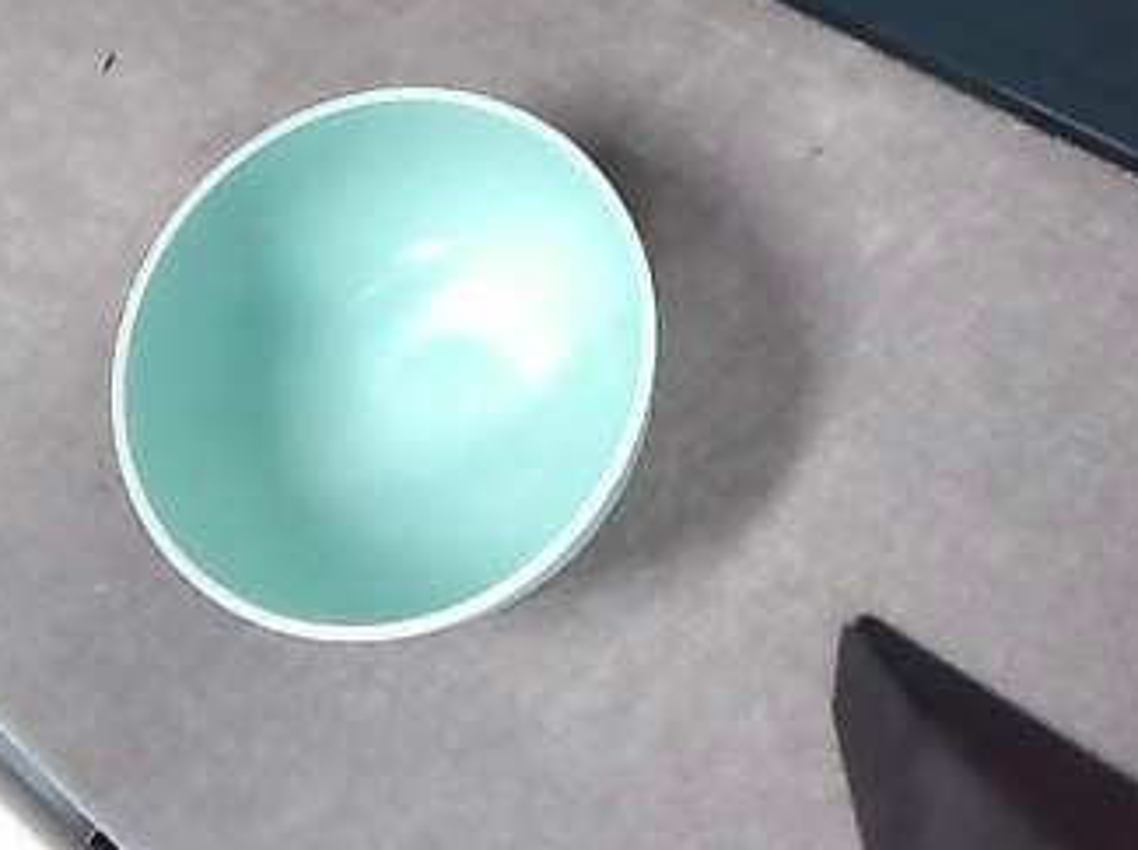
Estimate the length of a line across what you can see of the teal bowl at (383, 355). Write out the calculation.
Real size ~ 11.6 cm
Edges: (113, 365), (653, 365)
Size in the image = 653 - 113 = 540 px
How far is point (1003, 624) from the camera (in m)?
0.321
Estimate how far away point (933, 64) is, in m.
0.359
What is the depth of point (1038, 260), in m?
0.342
